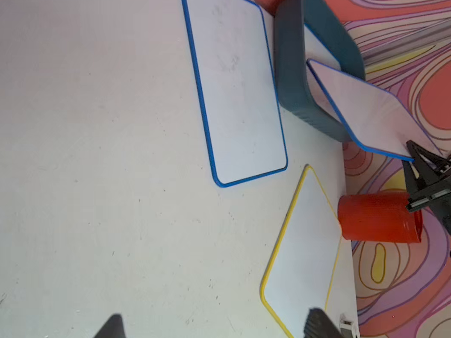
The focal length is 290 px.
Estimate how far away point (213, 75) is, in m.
0.43
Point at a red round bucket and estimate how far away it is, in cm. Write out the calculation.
Location: (372, 216)
Endpoints: (379, 241), (381, 192)
Span in pixels = √((381 − 379)² + (241 − 192)²) = 49 px
Actual span ≈ 10.5 cm
Distance from the camera = focal length × actual span ÷ span in pixels = 290 × 10.5 ÷ 49 = 62.1 cm
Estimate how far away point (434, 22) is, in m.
0.69
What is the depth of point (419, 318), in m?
0.67
